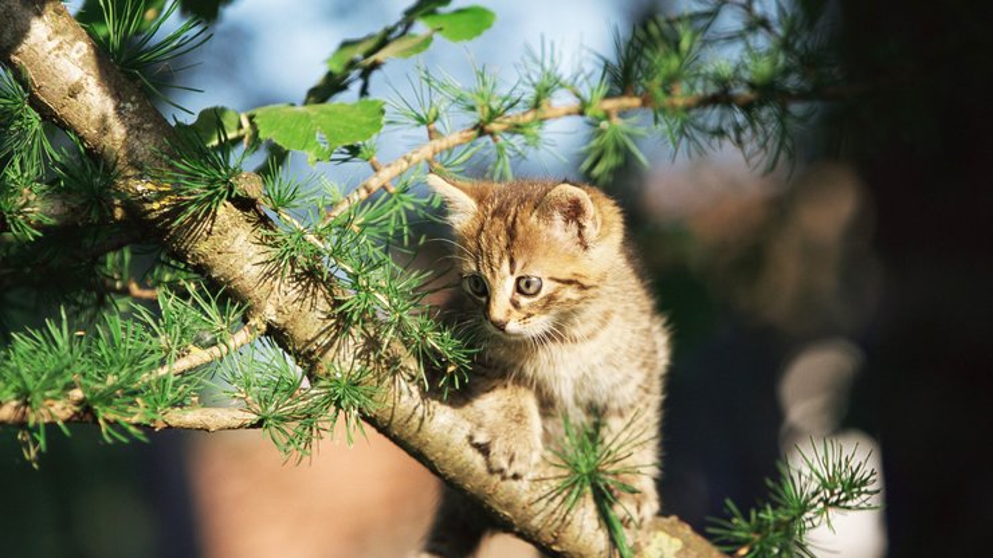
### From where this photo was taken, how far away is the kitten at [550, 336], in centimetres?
66.7 cm

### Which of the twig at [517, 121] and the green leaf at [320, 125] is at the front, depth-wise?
the green leaf

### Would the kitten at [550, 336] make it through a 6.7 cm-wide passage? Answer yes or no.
no

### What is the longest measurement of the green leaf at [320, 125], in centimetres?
4.8 cm

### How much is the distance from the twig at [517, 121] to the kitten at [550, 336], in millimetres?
131 mm

